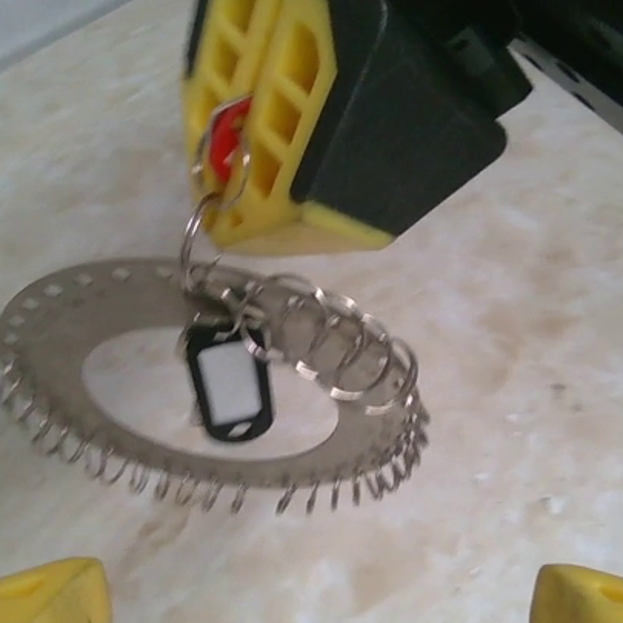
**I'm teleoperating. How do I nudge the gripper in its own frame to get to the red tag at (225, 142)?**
0.8 in to the left / 2.3 in up / 2.7 in forward

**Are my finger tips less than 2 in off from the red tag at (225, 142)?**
no

